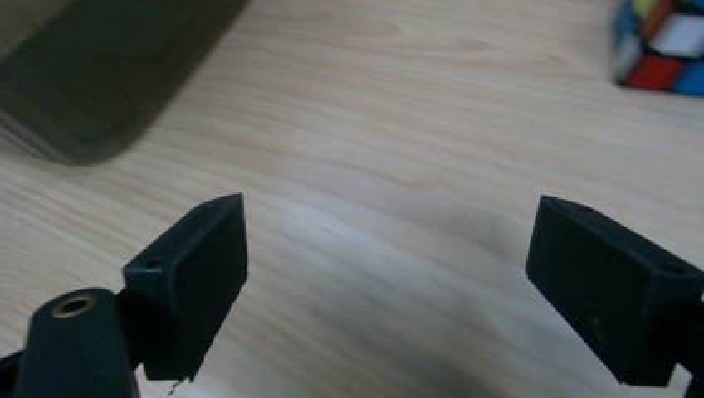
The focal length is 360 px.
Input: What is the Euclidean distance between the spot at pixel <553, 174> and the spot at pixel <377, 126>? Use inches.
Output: 3.0 in.
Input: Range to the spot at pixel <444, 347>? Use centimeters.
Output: 11.4 cm.
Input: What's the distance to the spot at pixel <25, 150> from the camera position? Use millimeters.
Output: 174 mm.
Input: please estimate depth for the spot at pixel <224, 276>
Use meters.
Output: 0.080 m.
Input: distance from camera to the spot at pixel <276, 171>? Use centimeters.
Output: 15.6 cm.
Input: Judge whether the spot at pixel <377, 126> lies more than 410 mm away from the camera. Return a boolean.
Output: False
